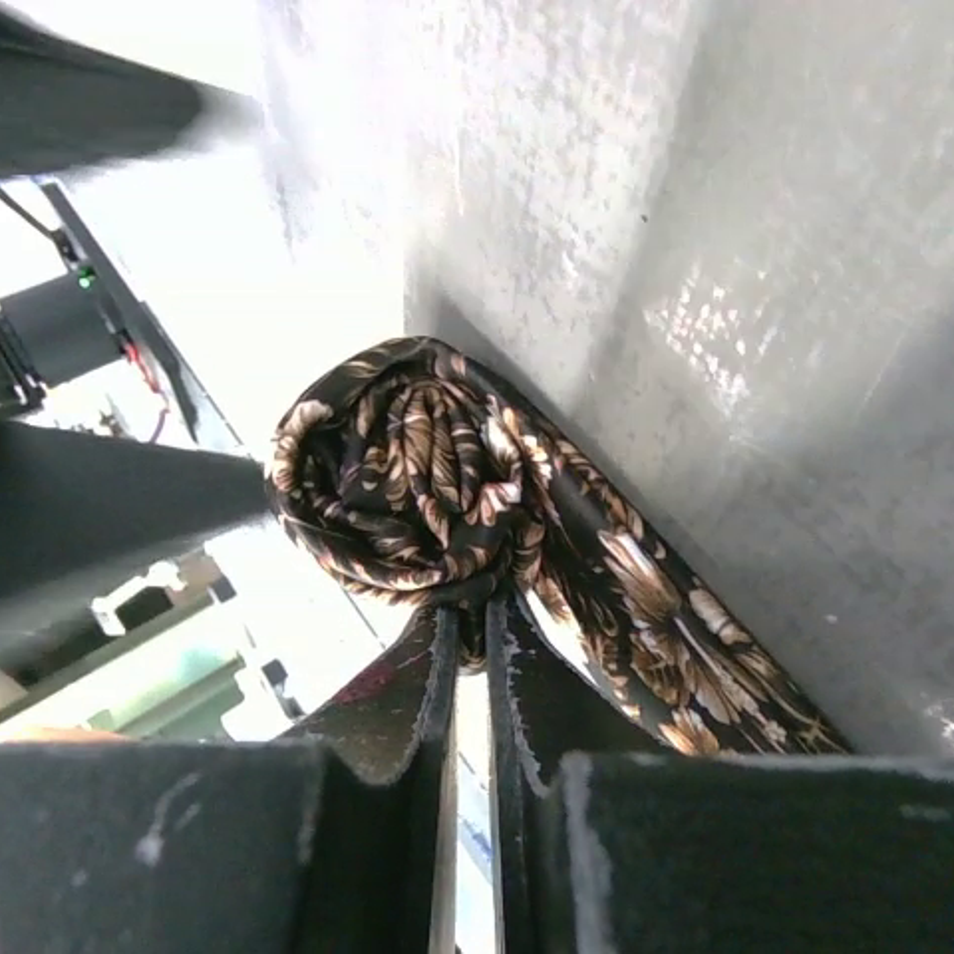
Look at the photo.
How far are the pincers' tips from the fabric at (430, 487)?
0.027 m
